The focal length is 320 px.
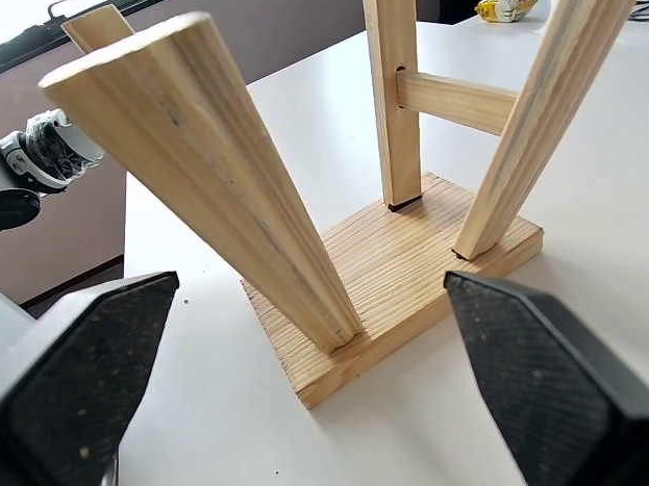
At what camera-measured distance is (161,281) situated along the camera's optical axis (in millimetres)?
89

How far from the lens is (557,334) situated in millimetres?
56

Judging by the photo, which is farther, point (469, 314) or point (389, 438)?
point (389, 438)

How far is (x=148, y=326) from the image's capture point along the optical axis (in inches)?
3.19

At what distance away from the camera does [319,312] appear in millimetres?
183

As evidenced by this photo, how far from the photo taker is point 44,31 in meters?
0.96

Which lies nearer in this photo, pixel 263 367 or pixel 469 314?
pixel 469 314

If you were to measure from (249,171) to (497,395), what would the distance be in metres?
0.10

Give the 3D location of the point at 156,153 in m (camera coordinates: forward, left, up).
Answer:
(0.091, 0.047, 0.025)

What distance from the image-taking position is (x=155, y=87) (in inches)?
3.12

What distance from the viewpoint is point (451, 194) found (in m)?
0.31

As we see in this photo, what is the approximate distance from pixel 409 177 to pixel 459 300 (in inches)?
8.79

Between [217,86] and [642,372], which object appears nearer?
[217,86]

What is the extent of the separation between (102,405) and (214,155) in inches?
2.76

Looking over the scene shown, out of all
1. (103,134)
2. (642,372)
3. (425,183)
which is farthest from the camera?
(425,183)

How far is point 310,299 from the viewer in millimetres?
171

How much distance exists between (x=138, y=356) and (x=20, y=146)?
1.259 ft

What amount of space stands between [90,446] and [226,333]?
25.0 cm

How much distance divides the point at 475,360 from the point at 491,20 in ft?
2.70

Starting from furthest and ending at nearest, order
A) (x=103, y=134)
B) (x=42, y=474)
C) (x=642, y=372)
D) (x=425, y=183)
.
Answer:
(x=425, y=183)
(x=642, y=372)
(x=103, y=134)
(x=42, y=474)

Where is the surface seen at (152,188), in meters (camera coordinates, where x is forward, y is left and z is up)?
(0.100, 0.054, 0.017)

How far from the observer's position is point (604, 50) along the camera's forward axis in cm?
13.8

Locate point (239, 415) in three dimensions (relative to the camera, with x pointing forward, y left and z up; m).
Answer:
(0.238, 0.066, -0.134)
